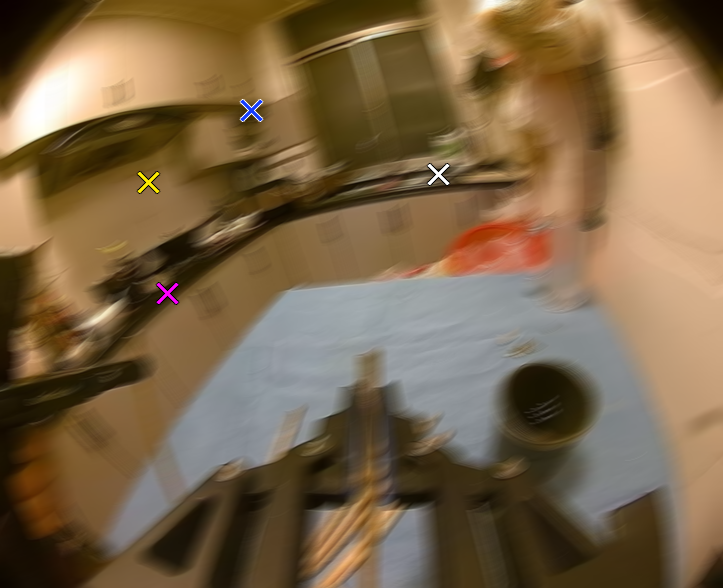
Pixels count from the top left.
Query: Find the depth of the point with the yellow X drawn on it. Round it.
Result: It's about 114 cm away.
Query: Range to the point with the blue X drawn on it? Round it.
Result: 156 cm, roughly.
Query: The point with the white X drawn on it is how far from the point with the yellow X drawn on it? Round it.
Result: They're about 185 cm apart.
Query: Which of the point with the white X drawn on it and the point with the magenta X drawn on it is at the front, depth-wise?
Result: The point with the magenta X drawn on it is closer to the camera.
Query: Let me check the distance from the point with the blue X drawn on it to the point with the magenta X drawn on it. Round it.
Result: ~165 cm
